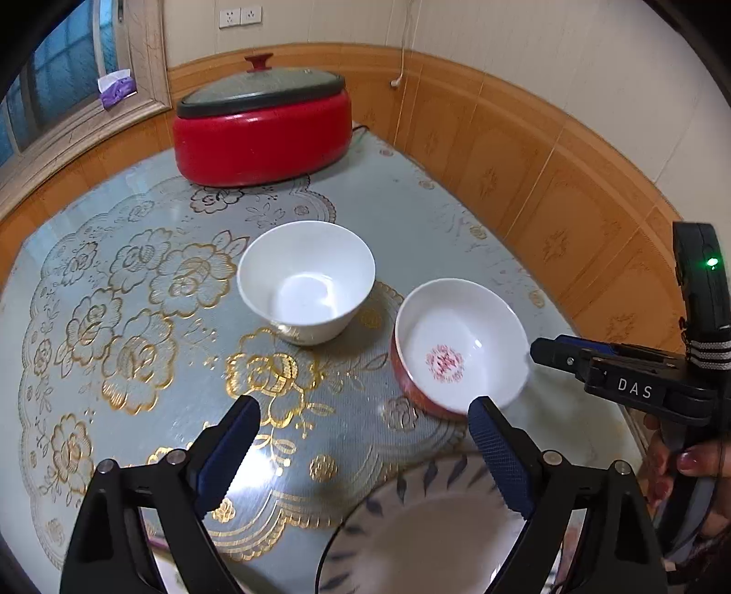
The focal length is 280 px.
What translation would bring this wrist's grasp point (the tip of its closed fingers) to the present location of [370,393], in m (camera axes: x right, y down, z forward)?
(0.006, 0.028, 0.103)

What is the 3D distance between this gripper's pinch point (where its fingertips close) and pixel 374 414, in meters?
0.103

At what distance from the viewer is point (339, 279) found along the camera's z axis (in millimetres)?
267

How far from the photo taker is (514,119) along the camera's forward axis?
2.423ft

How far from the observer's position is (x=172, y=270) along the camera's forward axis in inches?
10.87

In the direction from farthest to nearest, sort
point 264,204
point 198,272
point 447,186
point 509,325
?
point 447,186
point 264,204
point 198,272
point 509,325

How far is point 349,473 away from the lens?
19.6 cm

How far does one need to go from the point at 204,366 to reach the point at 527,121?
1162 mm

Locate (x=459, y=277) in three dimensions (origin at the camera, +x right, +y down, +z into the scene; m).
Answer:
(0.114, -0.049, 0.316)

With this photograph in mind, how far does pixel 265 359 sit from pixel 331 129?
341 mm

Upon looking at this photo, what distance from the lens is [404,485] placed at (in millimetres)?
153

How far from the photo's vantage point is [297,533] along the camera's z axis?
0.541 feet

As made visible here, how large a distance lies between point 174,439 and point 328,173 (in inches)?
16.45

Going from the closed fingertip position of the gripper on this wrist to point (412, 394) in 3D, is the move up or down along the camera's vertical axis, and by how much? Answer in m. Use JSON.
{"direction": "down", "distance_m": 0.021}

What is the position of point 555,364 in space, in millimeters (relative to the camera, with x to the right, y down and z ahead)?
(134, 32, 161)

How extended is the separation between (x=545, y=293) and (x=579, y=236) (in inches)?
27.42

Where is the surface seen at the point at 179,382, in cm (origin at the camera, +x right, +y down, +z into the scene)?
(-16.8, 5.8, 21.3)

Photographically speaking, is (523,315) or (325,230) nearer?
(325,230)

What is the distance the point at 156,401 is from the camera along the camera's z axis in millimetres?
199

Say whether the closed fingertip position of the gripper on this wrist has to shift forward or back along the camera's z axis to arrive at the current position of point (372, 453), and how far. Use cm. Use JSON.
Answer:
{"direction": "forward", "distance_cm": 7.6}

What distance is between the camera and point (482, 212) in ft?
3.614

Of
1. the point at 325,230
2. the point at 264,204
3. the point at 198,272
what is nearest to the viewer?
the point at 325,230

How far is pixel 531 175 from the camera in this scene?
804 mm

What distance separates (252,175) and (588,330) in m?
1.143

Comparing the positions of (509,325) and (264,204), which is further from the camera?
(264,204)

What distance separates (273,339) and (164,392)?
12.0 cm

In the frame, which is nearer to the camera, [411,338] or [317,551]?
[317,551]
